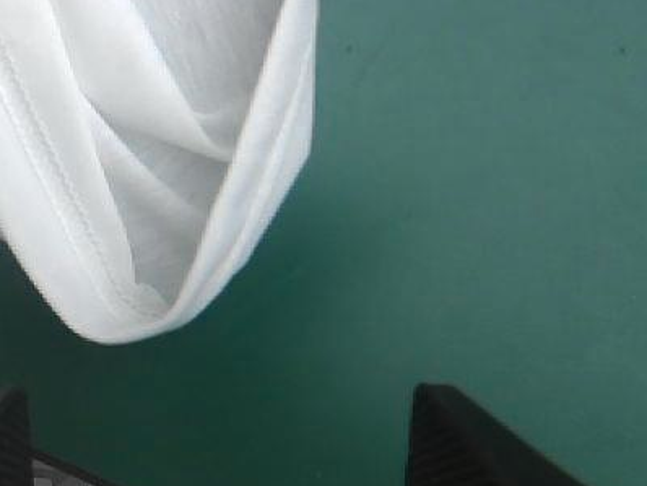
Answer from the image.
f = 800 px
L/R of the T-shirt at pixel (x=160, y=190) w.r.t. gripper: left
distance camera to the T-shirt at pixel (x=160, y=190): 18 cm
Cam-frame fingertip up/down to face the T-shirt at pixel (x=160, y=190): up
